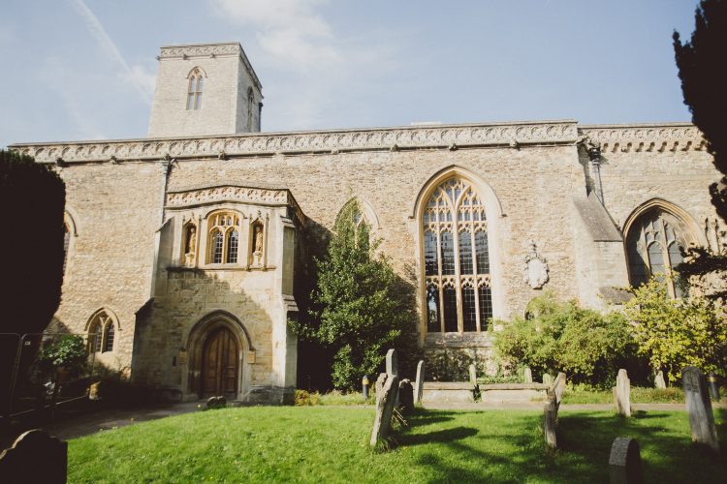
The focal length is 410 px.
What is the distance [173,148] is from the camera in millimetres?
16719

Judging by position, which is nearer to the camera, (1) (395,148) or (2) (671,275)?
(2) (671,275)

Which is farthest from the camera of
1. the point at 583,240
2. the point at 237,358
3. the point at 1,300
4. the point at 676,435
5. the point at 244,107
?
the point at 244,107

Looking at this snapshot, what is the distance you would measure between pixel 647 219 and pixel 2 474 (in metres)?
19.0

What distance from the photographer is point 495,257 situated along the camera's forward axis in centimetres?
1535

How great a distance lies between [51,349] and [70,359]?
0.71 m

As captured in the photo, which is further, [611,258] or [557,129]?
[557,129]

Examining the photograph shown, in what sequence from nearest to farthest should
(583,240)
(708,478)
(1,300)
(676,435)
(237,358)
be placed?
(708,478)
(676,435)
(1,300)
(237,358)
(583,240)

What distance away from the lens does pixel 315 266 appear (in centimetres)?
1462

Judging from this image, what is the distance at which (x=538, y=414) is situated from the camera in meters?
8.48

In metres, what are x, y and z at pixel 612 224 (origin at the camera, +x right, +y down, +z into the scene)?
(8.65, -0.62, 14.17)

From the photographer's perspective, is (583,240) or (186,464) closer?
(186,464)

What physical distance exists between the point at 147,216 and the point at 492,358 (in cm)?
1391

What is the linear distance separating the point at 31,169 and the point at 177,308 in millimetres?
5140

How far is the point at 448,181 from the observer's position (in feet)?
53.4

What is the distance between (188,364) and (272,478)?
743 centimetres

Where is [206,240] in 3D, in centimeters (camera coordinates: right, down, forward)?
(-482, -4, 1253)

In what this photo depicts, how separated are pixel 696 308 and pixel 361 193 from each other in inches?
422

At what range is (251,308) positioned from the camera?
11.7 meters

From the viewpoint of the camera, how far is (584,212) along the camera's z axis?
1465 cm

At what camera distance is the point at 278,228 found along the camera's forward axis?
12289 mm

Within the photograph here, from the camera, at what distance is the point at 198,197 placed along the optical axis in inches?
510

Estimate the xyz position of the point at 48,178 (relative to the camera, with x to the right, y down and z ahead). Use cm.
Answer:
(-847, -171, 1097)
